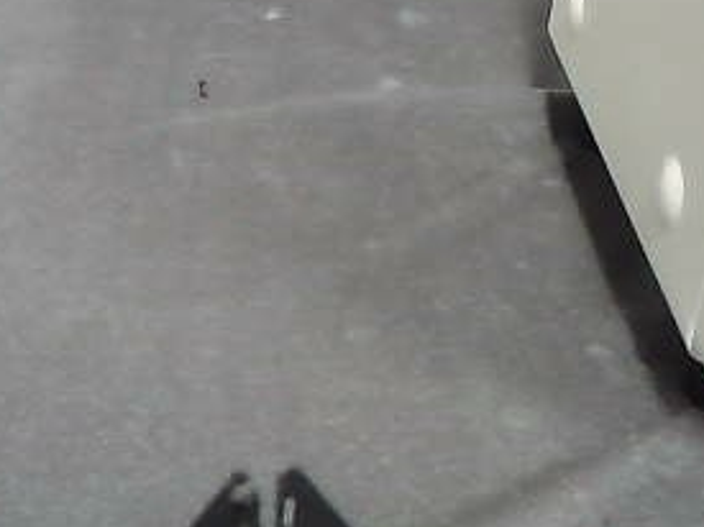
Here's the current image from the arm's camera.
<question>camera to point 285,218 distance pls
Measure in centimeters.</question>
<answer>Around 37.8 cm.</answer>
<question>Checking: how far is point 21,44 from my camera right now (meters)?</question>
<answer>It's roughly 0.469 m from the lens.</answer>
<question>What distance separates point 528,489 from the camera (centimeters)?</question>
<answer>Maybe 28.8 cm.</answer>
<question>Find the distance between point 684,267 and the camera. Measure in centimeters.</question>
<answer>It's roughly 29.6 cm from the lens.</answer>
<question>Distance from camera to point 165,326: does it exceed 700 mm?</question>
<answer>no</answer>
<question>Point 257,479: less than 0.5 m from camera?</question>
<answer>yes</answer>
